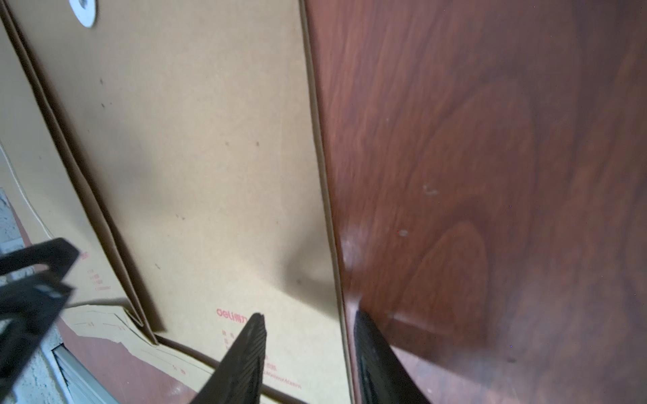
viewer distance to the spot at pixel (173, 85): 0.101 meters
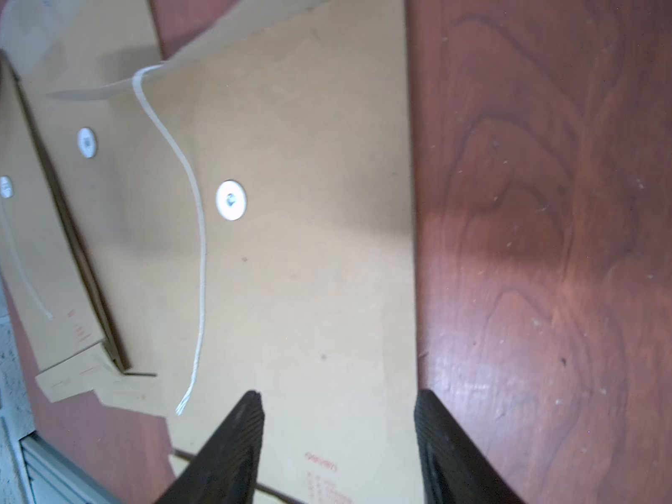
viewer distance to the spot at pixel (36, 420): 0.452 meters
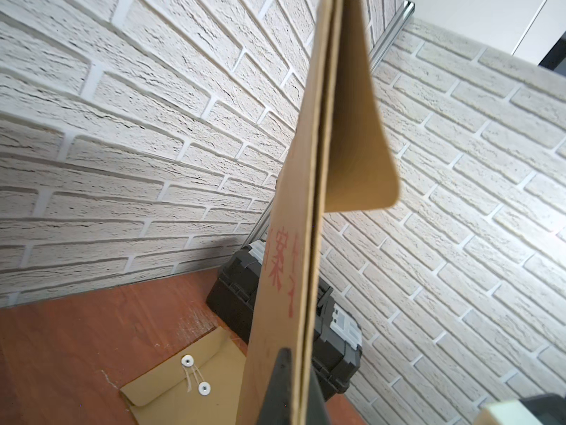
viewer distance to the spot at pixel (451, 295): 0.626 meters
